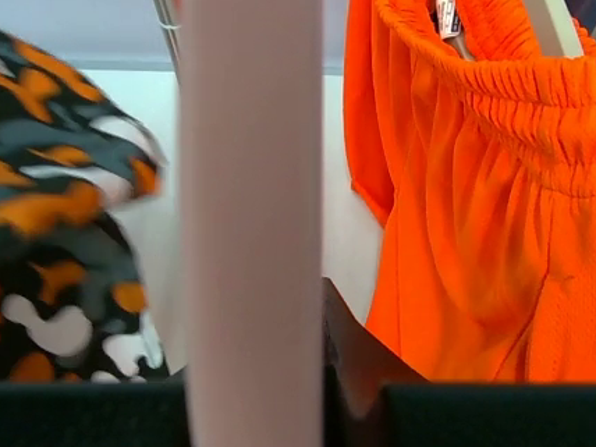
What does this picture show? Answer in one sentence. A pale, blurry vertical bar stands close to the camera, with a bright orange garment with an elastic waistband on the right and a camouflage-patterned fabric on the left.
i need the depth for the orange shorts seen at (508,184)
In cm, please. The camera is 22.7 cm from the orange shorts seen at (508,184).
Does point (134,6) fall at a range of less than 30 cm from the camera? Reply YES or NO. NO.
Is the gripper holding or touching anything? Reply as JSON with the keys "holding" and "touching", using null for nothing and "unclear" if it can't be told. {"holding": "unclear", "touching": "unclear"}
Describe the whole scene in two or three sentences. Bright orange clothing with a gathered elastic waistband hangs on the right, and fabric in a black, grey, orange and white camouflage pattern is on the left. A blurry, pale pinkish vertical bar fills the middle of the view up close, and a dark horizontal band runs along the bottom. Behind them is a plain, pale surface.
